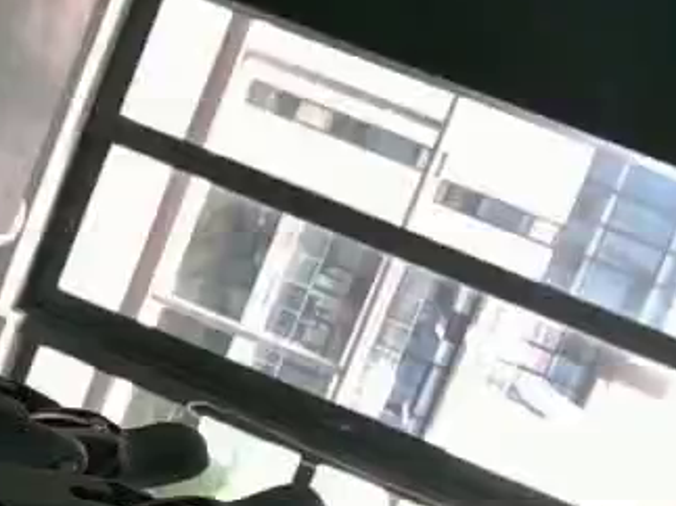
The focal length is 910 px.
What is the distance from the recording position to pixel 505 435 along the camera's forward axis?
2924mm

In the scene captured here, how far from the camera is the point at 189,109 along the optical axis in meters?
2.972

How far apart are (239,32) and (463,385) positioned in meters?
1.355

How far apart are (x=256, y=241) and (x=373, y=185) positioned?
16.62 inches

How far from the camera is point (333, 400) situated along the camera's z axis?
2.969 meters

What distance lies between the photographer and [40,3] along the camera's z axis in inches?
28.72

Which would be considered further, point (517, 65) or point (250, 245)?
point (250, 245)

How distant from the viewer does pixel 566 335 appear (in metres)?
2.908

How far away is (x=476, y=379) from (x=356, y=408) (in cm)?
39.6

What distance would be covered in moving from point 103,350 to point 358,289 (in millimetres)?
862

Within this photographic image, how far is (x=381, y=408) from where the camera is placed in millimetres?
2958

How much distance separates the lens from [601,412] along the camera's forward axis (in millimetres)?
2893

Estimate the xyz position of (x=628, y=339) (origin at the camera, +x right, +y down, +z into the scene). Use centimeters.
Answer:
(90.7, 27.5, 288.4)

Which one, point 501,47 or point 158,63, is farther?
point 158,63

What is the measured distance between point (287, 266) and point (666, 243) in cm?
118.9

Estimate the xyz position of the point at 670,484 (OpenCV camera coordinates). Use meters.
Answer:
(1.043, 0.730, 2.869)

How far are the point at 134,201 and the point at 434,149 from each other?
991 millimetres

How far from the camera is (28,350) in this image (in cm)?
293.1

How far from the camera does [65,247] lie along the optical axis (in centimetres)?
293.2

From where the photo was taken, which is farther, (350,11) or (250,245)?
(250,245)

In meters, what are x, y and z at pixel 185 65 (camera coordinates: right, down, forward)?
(-0.501, -0.607, 2.964)
